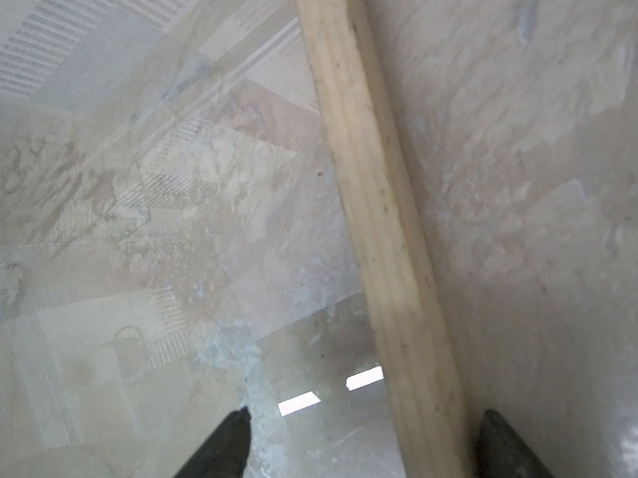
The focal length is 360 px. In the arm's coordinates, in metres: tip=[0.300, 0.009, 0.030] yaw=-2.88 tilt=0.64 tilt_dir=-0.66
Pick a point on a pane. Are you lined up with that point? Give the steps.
Pane: pixel (143, 288)
Spot straight below the gripper: (380, 412)
Gap right in the picture ≈ -0.103 m
Gap up in the picture ≈ 0.031 m
Picture right, in the arm's axes = (cos(yaw), sin(yaw)) = (cos(-2.88), sin(-2.88)) = (-0.966, -0.259)
Picture up, in the arm's axes = (-sin(yaw), cos(yaw)) = (0.259, -0.966)
Move = gap right * picture right + gap up * picture up = -0.103 * (-0.966, -0.259) + 0.031 * (0.259, -0.966) = (0.108, -0.003) m
Goal = tip + move = (0.300, 0.009) + (0.108, -0.003) = (0.408, 0.006) m
Length of the move = sqrt(0.108^2 + (-0.003)^2) = 0.108 m
Lined up (within 0.02 m)? 0.108 >= 0.02, so no
